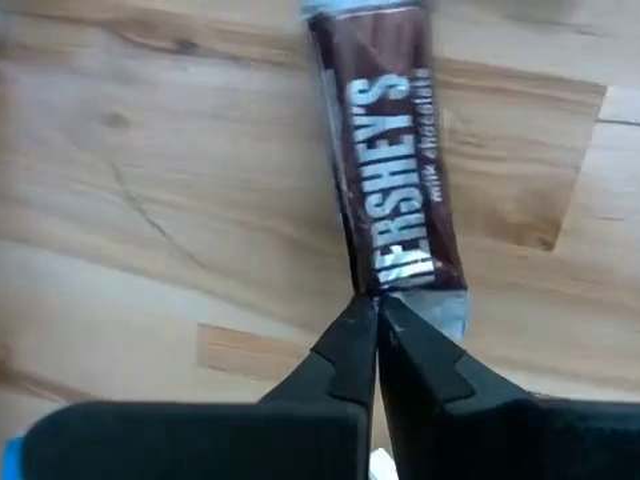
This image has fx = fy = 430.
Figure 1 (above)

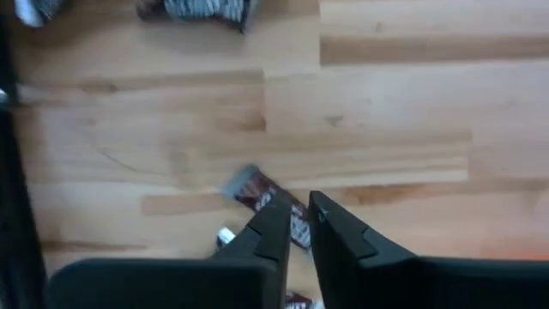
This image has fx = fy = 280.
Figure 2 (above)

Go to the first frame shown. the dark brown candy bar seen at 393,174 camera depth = 10 cm.
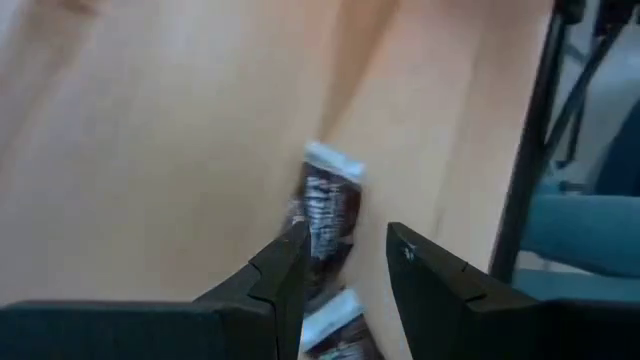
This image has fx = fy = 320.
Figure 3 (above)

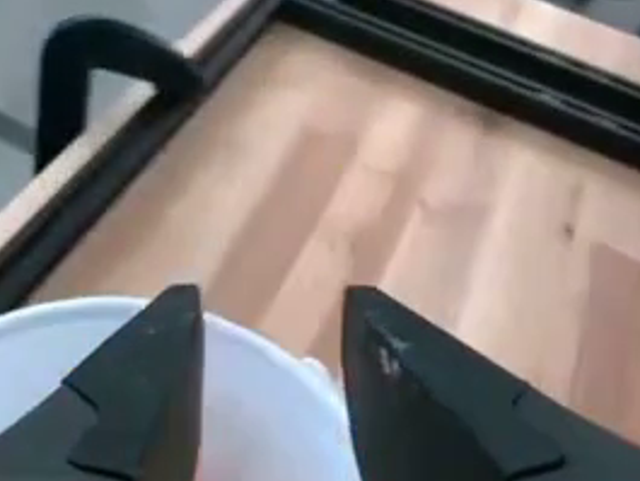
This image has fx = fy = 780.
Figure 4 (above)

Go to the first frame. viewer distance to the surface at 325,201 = 12 cm.
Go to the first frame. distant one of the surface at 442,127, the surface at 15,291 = The surface at 15,291.
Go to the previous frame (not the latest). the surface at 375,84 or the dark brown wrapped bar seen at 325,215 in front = The dark brown wrapped bar seen at 325,215.
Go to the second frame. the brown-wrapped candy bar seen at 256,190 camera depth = 21 cm.
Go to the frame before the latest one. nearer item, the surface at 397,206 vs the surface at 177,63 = The surface at 177,63.
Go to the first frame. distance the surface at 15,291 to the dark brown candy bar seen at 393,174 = 13 cm.
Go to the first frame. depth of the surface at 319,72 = 11 cm.
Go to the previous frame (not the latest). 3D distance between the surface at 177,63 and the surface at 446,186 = 14 cm.
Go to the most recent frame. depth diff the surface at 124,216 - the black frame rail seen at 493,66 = -18 cm.
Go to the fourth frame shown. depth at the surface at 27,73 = 177 cm.
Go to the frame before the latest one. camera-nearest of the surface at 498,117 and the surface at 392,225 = The surface at 392,225.
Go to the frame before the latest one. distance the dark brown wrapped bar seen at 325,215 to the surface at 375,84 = 7 cm.
